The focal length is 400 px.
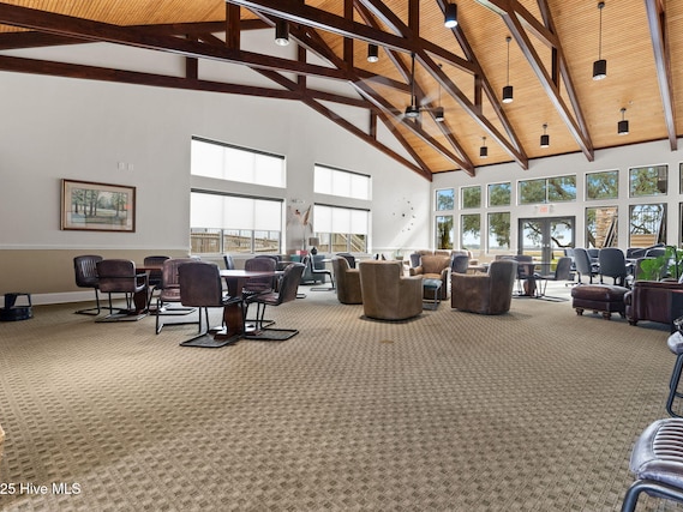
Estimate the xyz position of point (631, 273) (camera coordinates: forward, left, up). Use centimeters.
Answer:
(900, -667, -41)

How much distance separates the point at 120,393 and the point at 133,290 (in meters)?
2.82

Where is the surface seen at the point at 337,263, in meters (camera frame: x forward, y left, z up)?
(7.55, 0.06, -0.13)

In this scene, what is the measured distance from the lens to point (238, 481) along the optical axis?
1.85 metres

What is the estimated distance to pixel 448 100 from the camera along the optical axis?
11.2 metres

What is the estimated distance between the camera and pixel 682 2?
670 cm

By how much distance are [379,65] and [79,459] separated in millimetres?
10605

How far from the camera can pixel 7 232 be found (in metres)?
6.77

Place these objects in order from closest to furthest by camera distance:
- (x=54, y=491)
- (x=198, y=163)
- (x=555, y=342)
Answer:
(x=54, y=491) → (x=555, y=342) → (x=198, y=163)

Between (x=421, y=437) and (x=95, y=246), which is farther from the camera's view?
(x=95, y=246)

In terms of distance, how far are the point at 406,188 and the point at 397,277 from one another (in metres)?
9.35

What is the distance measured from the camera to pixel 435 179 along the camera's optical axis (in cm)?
1530

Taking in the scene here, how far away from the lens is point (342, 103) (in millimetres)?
11536

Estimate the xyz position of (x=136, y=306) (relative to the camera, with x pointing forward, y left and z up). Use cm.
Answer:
(621, 310, -76)

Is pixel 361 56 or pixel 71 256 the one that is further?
pixel 361 56

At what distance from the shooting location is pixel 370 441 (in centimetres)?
220

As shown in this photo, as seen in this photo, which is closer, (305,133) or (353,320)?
(353,320)

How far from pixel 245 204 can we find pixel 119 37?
4545 millimetres

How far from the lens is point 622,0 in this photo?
22.8 feet

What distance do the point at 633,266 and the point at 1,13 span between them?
11987 millimetres

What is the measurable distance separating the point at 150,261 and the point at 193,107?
12.8 feet

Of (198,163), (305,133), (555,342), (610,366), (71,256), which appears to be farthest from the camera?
(305,133)

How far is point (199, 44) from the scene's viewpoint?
22.3 feet
